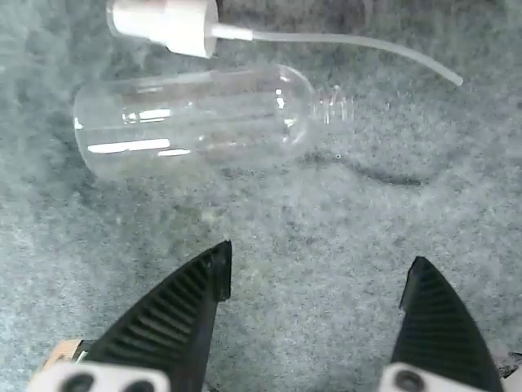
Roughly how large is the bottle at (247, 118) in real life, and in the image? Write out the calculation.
Physical span ≈ 13.8 cm
Endpoints: (76, 134), (348, 109)
Span in pixels = √((348 - 76)² + (134 - 109)²) = 273 px
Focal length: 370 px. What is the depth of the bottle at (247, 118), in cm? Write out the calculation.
Distance = focal length × physical span / span in pixels = 370 × 13.8 / 273 = 18.7 cm
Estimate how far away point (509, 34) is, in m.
0.166
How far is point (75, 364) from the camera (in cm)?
7.5
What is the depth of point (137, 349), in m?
0.084
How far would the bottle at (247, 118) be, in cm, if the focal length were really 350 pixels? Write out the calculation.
Distance = focal length × physical span / span in pixels = 350 × 13.8 / 273 = 17.7 cm
